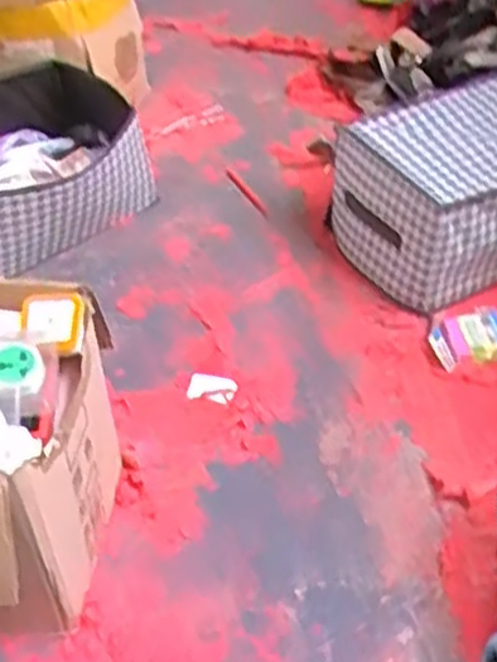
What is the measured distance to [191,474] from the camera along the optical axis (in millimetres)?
1098

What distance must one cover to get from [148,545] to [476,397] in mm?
480

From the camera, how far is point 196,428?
3.821 ft

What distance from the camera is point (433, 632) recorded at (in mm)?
906

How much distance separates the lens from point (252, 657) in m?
0.901

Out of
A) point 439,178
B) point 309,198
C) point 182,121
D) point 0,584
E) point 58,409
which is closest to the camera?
point 0,584

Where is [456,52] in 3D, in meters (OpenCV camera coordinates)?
(0.381, -0.508, 1.687)

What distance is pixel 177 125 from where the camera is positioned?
1.867 metres

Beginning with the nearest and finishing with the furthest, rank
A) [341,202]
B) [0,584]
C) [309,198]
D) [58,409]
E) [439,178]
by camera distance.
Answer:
[0,584]
[58,409]
[439,178]
[341,202]
[309,198]

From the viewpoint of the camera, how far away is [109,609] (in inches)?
37.51

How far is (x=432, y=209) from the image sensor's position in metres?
1.240

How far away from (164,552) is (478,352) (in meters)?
0.526

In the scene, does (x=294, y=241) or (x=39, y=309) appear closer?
(x=39, y=309)

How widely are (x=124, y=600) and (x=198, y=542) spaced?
0.111 m

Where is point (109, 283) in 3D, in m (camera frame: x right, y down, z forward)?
(-0.220, -0.074, 1.422)

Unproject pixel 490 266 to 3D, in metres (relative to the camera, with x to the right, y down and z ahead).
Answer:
(0.364, -0.096, 1.353)

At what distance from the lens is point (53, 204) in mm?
1421

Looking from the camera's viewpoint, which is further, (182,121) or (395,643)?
(182,121)

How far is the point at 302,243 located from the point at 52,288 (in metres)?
0.698

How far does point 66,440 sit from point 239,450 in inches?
12.79

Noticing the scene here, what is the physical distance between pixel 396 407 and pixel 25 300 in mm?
512

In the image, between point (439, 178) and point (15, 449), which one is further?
point (439, 178)

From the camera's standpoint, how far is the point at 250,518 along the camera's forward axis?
3.435ft
